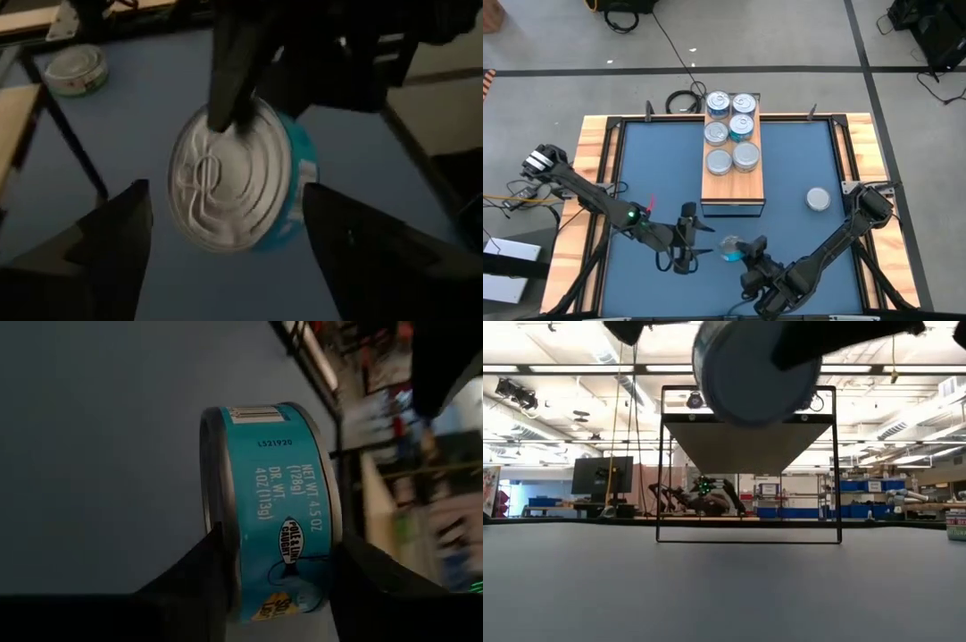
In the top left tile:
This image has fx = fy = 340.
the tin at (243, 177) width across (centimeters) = 8
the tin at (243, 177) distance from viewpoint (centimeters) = 17
